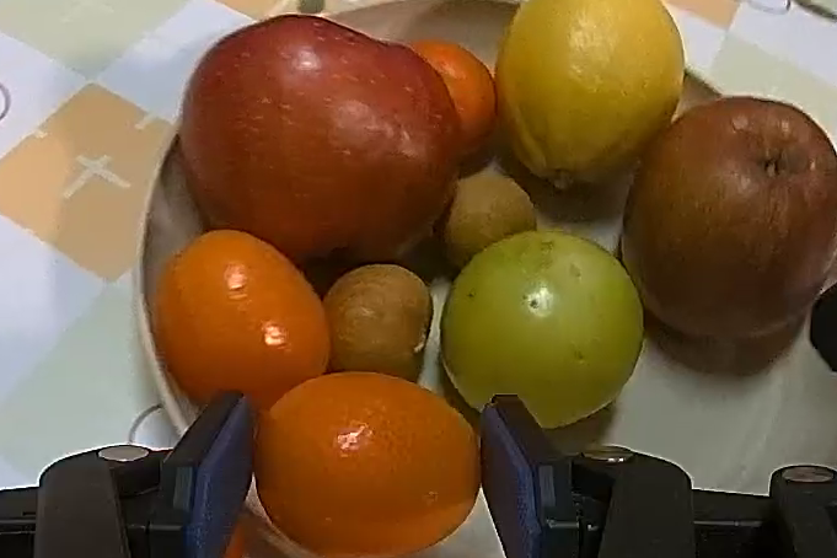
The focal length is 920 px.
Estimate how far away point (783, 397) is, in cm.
22.7
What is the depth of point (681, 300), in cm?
22.3
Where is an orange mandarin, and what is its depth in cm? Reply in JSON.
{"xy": [369, 479], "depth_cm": 14.1}
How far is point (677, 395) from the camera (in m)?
0.234
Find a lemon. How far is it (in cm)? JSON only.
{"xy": [590, 74], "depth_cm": 23.7}
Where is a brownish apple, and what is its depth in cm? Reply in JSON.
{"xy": [734, 215], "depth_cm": 21.0}
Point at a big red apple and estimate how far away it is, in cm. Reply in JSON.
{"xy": [314, 135], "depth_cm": 20.3}
